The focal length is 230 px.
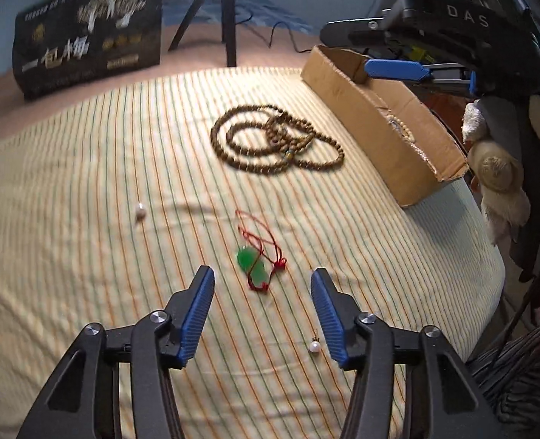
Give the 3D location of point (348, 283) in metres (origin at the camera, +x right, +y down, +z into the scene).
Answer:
(0.065, 0.053, 0.180)

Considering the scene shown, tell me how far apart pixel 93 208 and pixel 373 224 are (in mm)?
253

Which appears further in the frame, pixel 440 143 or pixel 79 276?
pixel 440 143

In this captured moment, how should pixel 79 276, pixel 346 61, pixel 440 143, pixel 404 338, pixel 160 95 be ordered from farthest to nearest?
pixel 346 61
pixel 440 143
pixel 160 95
pixel 79 276
pixel 404 338

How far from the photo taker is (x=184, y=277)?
0.15 metres

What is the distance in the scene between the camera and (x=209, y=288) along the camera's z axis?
10.6cm

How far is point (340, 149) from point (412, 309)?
0.19m

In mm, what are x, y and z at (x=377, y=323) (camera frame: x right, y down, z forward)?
(39, 37, 72)

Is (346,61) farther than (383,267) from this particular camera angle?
Yes

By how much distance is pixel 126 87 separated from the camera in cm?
21.5

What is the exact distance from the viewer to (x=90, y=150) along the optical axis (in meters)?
0.17

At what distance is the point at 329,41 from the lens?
10.8cm

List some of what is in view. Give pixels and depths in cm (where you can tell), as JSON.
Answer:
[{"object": "long brown bead necklace", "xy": [279, 141]}, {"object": "striped cloth", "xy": [71, 209], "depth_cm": 14.1}, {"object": "box", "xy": [384, 126], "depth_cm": 21.7}]

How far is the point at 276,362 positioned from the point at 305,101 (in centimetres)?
29.3

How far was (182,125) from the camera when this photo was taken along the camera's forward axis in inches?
8.19

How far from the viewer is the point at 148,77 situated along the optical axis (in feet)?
0.79

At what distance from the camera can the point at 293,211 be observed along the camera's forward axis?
19.5cm

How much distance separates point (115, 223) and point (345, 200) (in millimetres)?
202
